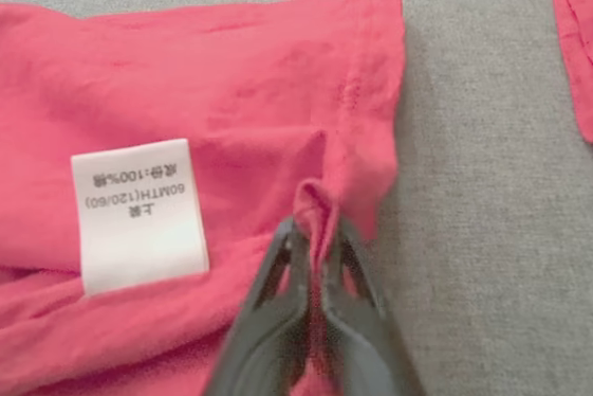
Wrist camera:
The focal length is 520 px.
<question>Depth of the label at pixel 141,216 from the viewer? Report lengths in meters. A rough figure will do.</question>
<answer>It's about 0.11 meters away.</answer>
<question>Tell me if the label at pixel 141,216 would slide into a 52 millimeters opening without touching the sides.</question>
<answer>Yes</answer>
